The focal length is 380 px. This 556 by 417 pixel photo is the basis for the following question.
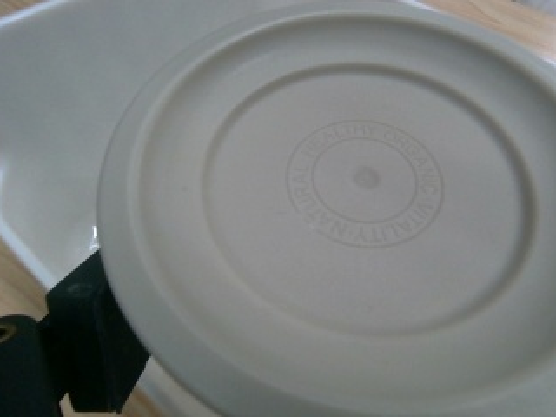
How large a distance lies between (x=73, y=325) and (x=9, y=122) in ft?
0.33

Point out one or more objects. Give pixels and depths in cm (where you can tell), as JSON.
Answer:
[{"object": "white rectangular bin", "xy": [35, 105], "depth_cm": 13.6}, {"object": "pale round plate", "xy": [374, 200]}]

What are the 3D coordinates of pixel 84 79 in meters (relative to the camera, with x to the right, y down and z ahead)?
(-0.072, -0.048, 0.146)

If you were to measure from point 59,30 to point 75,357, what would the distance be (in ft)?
0.36

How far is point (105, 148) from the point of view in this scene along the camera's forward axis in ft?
0.55

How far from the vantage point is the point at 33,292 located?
0.550ft

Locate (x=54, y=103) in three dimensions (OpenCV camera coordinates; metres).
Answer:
(-0.080, -0.038, 0.141)

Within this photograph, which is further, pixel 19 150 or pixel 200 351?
pixel 19 150

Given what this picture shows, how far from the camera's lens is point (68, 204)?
0.17 metres

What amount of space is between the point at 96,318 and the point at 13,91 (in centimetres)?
10.1

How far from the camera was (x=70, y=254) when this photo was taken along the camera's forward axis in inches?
6.66

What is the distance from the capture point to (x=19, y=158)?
0.14 meters

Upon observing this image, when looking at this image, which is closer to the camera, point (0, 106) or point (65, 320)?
point (65, 320)

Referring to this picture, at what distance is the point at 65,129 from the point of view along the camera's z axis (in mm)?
150

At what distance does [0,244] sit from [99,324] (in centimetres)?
15.0

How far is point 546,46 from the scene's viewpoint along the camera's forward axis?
11.37 inches

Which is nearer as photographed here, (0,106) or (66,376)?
(66,376)

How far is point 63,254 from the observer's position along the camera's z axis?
166 mm
